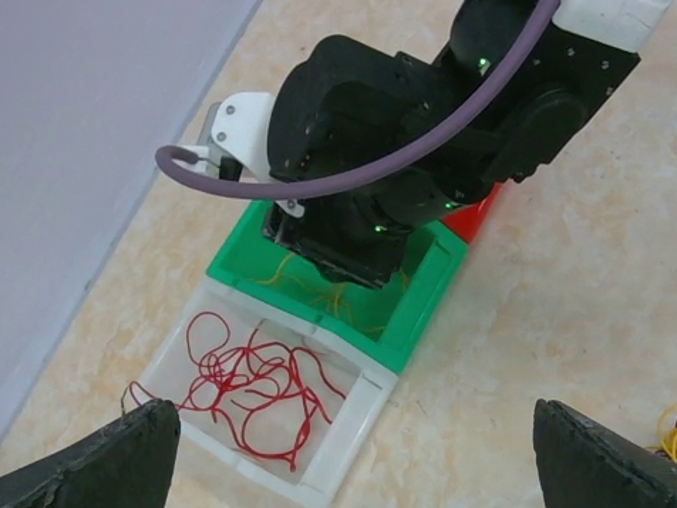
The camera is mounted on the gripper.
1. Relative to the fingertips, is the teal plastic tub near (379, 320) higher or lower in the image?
higher
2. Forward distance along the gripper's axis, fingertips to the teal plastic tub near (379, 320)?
26.3 centimetres
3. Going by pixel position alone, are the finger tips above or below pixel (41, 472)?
above
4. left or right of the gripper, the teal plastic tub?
right
